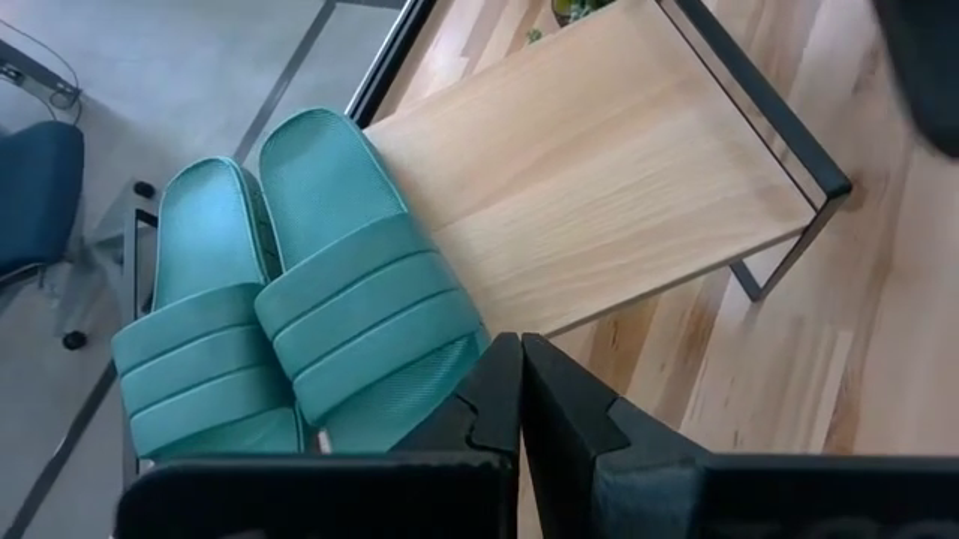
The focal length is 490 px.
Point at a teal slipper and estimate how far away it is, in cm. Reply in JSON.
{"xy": [367, 315], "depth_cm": 24.3}
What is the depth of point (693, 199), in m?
0.266
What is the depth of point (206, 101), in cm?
218.3
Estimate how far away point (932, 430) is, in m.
0.321
